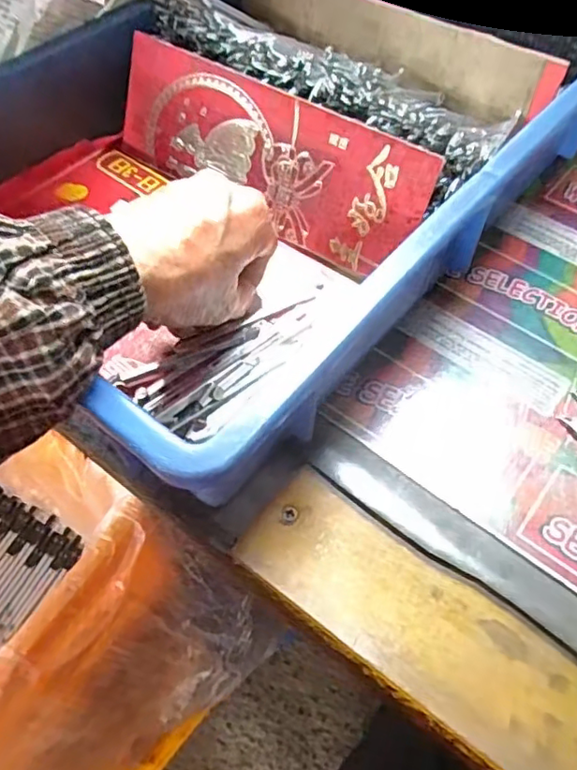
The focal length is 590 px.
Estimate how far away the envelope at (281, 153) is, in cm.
36.7
